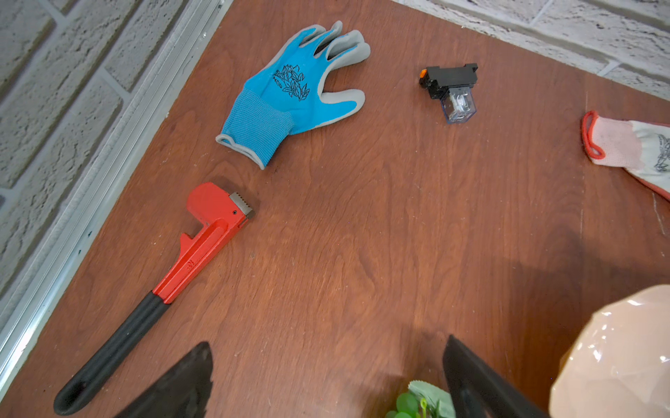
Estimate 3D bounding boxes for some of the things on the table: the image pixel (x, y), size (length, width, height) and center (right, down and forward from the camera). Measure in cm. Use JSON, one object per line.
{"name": "red pipe wrench", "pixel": [222, 214], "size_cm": [22.1, 6.0, 2.2], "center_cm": [-17.5, 6.9, 22.1]}
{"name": "blue glove", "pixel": [287, 97], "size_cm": [21.7, 11.4, 3.0], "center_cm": [-3.8, -13.0, 29.2]}

